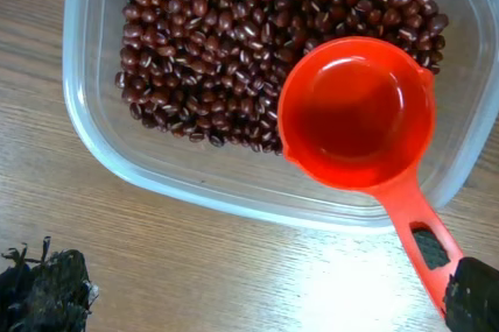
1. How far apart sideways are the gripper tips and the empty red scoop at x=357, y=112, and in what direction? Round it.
3 centimetres to the right
